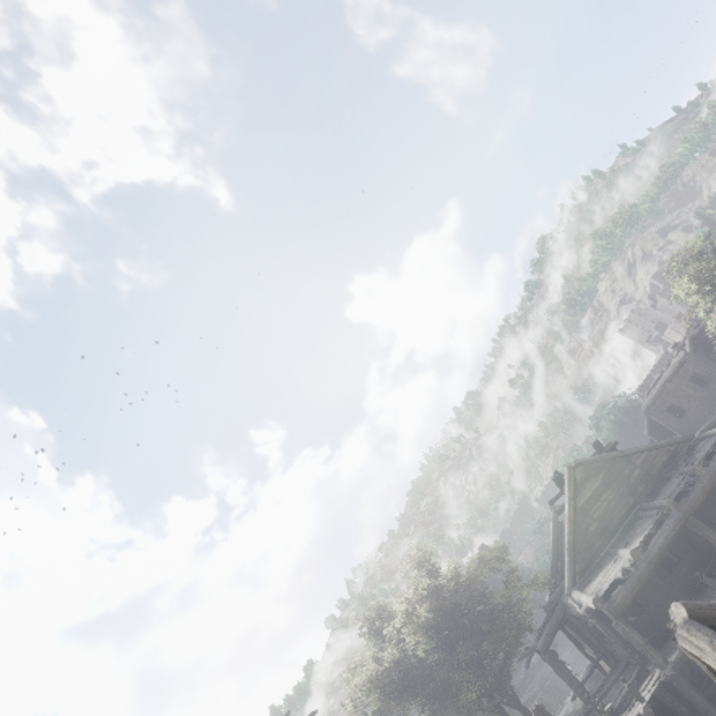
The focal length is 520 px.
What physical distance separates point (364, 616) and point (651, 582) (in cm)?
1923

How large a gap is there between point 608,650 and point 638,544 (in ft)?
24.0

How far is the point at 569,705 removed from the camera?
1403 inches

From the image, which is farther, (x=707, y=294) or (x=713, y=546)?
(x=707, y=294)

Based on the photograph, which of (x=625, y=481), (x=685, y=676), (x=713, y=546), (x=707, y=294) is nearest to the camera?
(x=685, y=676)

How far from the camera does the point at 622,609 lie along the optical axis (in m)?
18.0

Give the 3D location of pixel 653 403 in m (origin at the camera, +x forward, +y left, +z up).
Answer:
(30.74, -17.81, -2.68)

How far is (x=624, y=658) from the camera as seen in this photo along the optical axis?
21.1 m

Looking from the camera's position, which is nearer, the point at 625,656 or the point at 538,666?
the point at 625,656

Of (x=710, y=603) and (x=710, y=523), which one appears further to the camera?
(x=710, y=523)

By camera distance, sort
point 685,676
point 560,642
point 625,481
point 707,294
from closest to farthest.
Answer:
point 685,676 → point 625,481 → point 707,294 → point 560,642

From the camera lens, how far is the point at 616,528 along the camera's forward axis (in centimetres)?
2137

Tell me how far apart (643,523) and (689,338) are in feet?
50.9

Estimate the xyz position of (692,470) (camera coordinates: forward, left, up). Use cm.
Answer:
(1947, -1273, -421)

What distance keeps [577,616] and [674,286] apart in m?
17.5

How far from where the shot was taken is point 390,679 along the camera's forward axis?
2717 centimetres

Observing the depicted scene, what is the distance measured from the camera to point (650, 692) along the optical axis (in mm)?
16700

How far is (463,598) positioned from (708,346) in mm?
20223

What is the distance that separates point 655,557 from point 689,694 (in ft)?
13.1

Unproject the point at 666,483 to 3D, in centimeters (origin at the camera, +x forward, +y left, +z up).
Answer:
(2141, -1289, -516)

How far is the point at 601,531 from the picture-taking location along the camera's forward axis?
21.5 meters

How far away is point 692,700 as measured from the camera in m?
16.2

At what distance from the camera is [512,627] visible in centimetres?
2859
